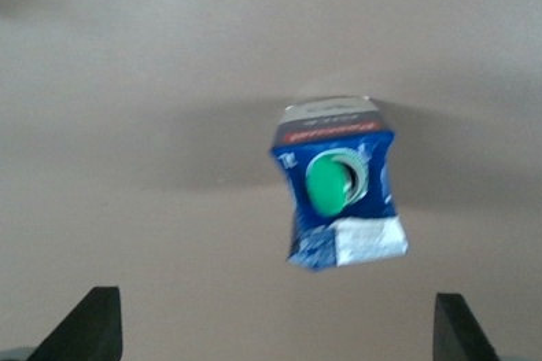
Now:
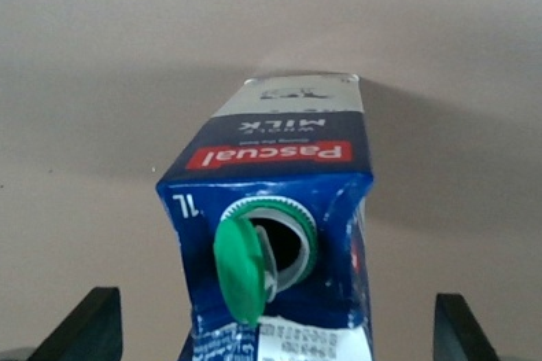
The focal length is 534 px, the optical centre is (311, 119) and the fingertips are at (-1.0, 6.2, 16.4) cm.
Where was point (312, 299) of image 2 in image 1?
[366, 207]
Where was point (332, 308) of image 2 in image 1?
[379, 208]
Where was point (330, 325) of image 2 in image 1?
[378, 221]
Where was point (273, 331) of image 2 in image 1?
[345, 230]
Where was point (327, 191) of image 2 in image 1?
[369, 143]
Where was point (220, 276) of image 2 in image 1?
[311, 198]
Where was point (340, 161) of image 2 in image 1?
[374, 129]
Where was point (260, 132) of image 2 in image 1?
[318, 124]
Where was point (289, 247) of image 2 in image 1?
[351, 176]
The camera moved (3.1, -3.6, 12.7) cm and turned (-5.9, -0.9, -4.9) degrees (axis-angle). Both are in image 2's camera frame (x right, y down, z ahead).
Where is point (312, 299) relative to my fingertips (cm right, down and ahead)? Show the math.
Match in image 1: (366, 207)
Lens distortion: small
Without the rotation = (366, 207) rotated by (5.9, 0.9, 4.9) degrees = (368, 156)
Parallax in y = 156 − 299 = -143 px
Pixels from centre = 156 − 119 = 37 px
Depth = (focal length × move down − pixels from centre × move ahead) / parallax = (534 × (-3.6) − 37 × 12.7) / (-143) = (-1922.4 − 469.9) / (-143) = -2392.3 / (-143) = 16.7 cm
Right of the camera = (x − centre x) × depth / focal length = (312 − 311) × 16.7 / 534 = 0.0 cm
Down from the camera = (y − centre y) × depth / focal length = (299 − 119) × 16.7 / 534 = 5.6 cm
Offset = (right, down, depth) − fingertips = (0.0, 5.6, 16.7) − (-1.0, 6.2, 16.4) = (1.0, -0.6, 0.3) cm
Between the fingers? yes
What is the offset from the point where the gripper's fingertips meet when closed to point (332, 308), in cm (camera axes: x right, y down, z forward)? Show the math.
Match in image 1: (379, 208)
Lens distortion: small
Without the rotation = (379, 208) rotated by (5.9, 0.9, 4.9) degrees = (381, 158)
Parallax in y = 158 − 308 = -150 px
Pixels from centre = 158 − 119 = 39 px
Depth = (focal length × move down − pixels from centre × move ahead) / parallax = (534 × (-3.6) − 39 × 12.7) / (-150) = (-1922.4 − 495.3) / (-150) = -2417.7 / (-150) = 16.1 cm
Right of the camera = (x − centre x) × depth / focal length = (332 − 311) × 16.1 / 534 = 0.6 cm
Down from the camera = (y − centre y) × depth / focal length = (308 − 119) × 16.1 / 534 = 5.7 cm
Offset = (right, down, depth) − fingertips = (0.6, 5.7, 16.1) − (-1.0, 6.2, 16.4) = (1.6, -0.5, -0.3) cm
Between the fingers? yes
